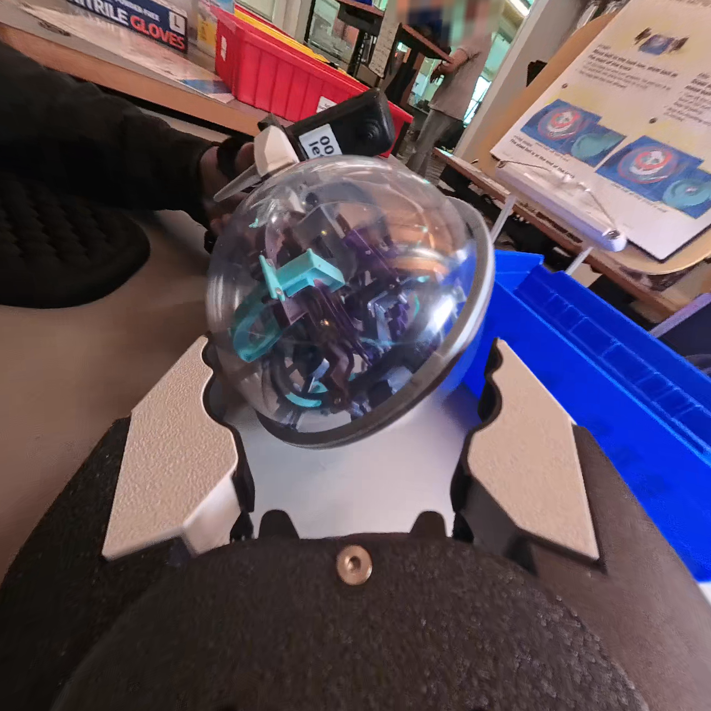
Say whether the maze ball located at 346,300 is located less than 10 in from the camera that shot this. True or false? True.
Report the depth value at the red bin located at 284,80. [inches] 23.1 in.
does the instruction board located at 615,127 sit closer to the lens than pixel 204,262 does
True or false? False.
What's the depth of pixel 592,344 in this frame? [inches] 14.9 in.
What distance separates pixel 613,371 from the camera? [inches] 14.4 in.
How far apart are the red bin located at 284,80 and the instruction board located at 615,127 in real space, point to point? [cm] 57.2 cm.
